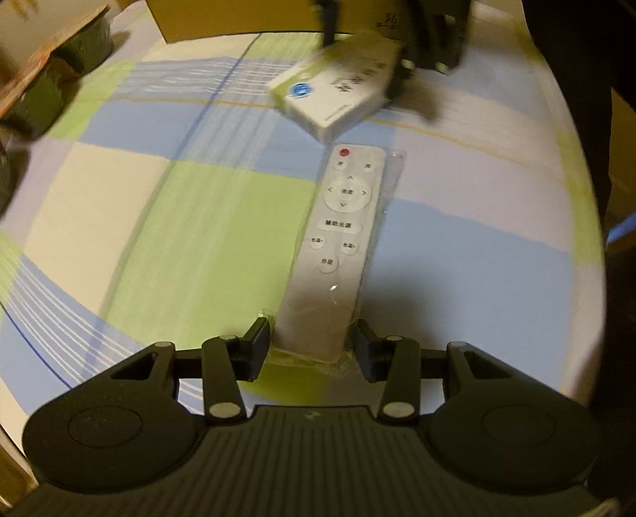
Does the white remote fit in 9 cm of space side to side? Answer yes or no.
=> yes
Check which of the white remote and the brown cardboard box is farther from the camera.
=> the brown cardboard box
